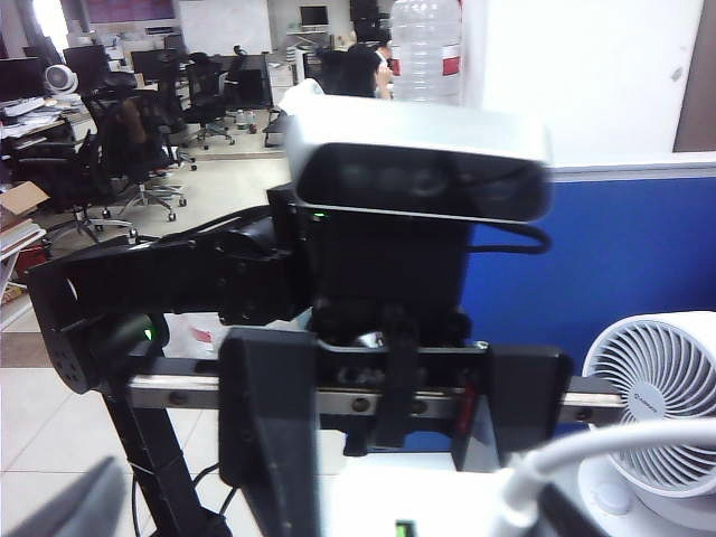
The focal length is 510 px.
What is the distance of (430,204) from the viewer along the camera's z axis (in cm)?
14.2

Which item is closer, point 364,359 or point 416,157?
point 416,157

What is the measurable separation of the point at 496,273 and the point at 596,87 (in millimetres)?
1158

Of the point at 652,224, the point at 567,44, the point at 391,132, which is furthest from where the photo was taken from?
the point at 567,44

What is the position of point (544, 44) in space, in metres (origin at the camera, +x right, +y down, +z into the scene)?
(0.515, -0.638, 1.466)

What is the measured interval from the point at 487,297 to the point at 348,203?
52.6 cm

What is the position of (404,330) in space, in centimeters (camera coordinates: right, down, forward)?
(1.4, 2.2, 17.2)

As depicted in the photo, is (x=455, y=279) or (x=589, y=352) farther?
(x=589, y=352)

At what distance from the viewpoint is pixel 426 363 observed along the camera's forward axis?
0.17 metres

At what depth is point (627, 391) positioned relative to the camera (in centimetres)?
58.9

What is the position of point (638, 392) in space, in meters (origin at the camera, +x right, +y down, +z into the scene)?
(0.309, 0.141, 0.577)

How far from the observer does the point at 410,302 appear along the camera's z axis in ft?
0.58

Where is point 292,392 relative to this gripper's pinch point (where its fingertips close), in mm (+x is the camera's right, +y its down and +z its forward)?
(-11, -2, 48)

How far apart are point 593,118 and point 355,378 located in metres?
1.62

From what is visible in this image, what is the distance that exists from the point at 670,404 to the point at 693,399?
0.03 meters

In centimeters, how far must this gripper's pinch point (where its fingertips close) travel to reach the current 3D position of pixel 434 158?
7.9

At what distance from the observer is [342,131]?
128mm

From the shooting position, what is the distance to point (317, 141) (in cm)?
12.6

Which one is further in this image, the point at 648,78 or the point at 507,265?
the point at 648,78

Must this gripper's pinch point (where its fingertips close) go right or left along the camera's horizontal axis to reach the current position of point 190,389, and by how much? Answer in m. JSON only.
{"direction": "left", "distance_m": 0.052}

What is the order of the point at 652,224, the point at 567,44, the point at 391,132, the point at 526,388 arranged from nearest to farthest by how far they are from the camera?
1. the point at 391,132
2. the point at 526,388
3. the point at 652,224
4. the point at 567,44

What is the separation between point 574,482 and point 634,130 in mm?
1251

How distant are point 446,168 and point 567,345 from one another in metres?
0.60

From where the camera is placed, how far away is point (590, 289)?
62.6 centimetres

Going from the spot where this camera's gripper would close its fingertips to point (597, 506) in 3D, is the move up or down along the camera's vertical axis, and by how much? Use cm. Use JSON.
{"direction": "down", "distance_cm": 26.3}

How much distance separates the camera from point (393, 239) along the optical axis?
0.16 metres

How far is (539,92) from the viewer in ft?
5.01
